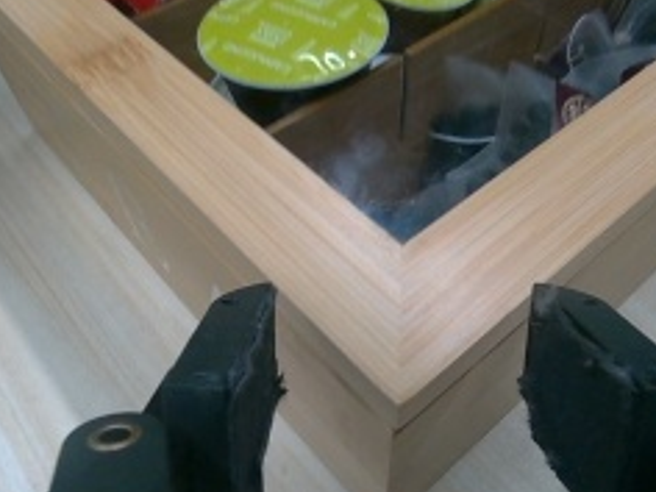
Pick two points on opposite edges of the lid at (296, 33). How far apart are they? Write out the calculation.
True span: about 5.2 cm
Edge pixels: (198, 33), (384, 33)
Span in pixels = 384 - 198 = 186 px
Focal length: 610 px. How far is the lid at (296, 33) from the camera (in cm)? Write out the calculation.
Depth = focal length * true span / span in pixels = 610 * 5.2 / 186 = 17.1 cm
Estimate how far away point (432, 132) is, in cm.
20.0
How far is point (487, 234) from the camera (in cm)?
12.0
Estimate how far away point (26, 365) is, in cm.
20.2
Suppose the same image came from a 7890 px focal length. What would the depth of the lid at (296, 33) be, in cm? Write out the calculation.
Depth = focal length * true span / span in pixels = 7890 * 5.2 / 186 = 220.6 cm
